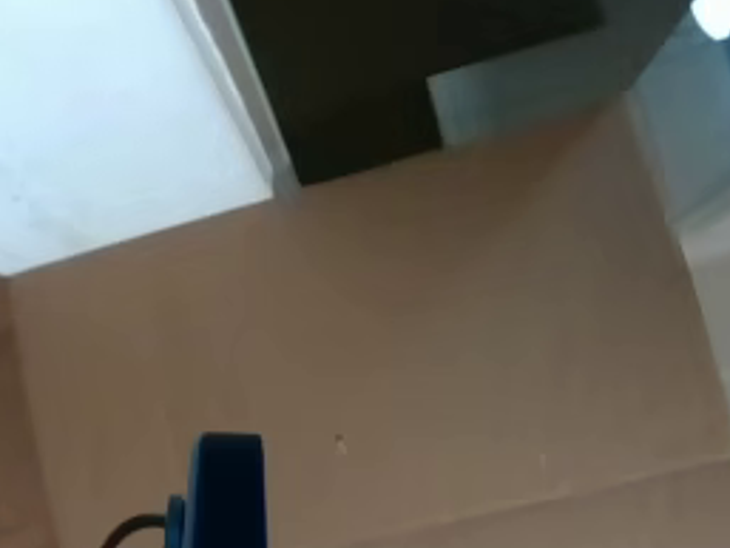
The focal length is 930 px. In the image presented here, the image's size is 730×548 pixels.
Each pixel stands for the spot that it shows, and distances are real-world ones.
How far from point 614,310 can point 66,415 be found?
63.0 centimetres

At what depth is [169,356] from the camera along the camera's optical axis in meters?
1.06

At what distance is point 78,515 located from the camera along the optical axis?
1040mm

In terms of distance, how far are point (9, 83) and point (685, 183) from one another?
325.8cm

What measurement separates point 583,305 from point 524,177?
0.504 ft

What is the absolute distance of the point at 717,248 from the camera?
11.742 ft

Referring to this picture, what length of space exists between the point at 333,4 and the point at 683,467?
1.936ft

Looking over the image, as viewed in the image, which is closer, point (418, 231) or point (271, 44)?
point (271, 44)

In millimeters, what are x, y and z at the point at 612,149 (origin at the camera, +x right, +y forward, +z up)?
(259, 1058, 133)

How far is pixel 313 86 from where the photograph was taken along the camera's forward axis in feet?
3.20

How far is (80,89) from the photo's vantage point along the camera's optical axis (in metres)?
0.65

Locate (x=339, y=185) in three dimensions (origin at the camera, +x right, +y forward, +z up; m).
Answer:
(-0.034, 1.077, 0.100)

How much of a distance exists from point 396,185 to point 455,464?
12.46 inches

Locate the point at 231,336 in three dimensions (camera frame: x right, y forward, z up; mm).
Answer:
(-157, 1059, -72)

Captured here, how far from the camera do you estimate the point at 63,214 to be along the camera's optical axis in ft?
3.03

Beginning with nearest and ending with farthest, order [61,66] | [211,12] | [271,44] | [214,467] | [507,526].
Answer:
[214,467], [61,66], [211,12], [271,44], [507,526]

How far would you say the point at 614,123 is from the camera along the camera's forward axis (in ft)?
3.48

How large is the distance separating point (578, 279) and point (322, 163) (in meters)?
0.31

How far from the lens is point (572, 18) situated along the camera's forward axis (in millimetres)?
1021

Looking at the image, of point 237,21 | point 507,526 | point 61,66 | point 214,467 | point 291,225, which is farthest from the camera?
point 291,225

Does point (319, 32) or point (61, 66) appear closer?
point (61, 66)

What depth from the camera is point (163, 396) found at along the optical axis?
3.459 ft

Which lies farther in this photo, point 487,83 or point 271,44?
point 487,83
